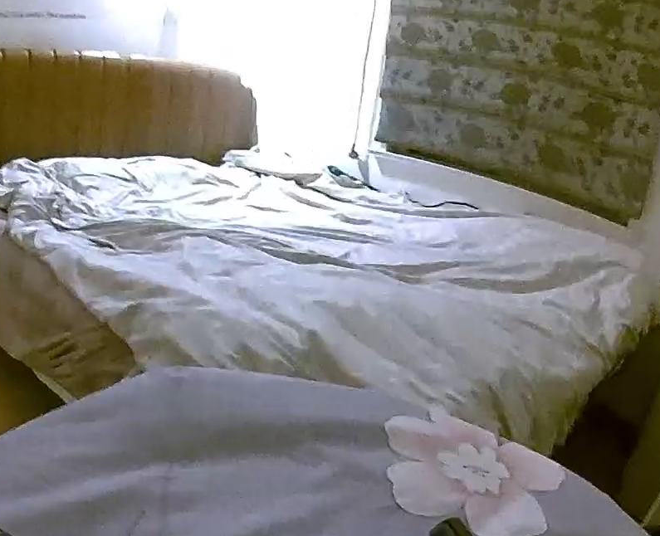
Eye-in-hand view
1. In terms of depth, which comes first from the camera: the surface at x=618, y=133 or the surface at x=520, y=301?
surface at x=520, y=301
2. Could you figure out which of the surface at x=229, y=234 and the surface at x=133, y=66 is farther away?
surface at x=133, y=66
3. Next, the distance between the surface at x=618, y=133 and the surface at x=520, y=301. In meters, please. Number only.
0.96
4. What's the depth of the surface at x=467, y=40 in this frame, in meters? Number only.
1.98
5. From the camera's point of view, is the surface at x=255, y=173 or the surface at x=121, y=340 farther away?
surface at x=255, y=173
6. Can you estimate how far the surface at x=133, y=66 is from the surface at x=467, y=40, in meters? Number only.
1.51
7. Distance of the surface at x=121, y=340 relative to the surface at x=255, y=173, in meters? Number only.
1.88
